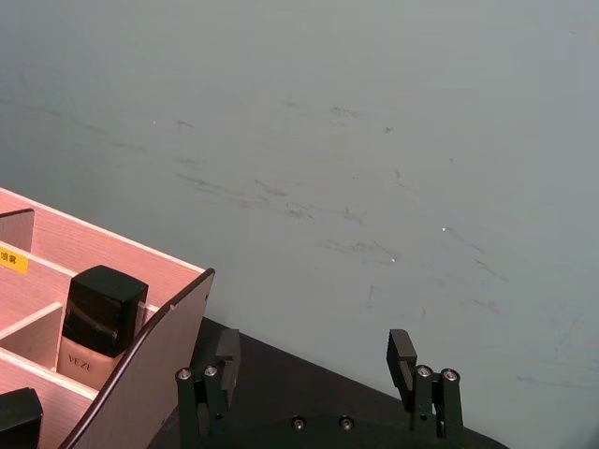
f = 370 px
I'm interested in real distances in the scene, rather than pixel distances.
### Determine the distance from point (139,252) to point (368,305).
approx. 256 mm

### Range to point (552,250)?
approx. 369 mm

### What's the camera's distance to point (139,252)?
approx. 296 mm

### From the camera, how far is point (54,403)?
approx. 197 mm

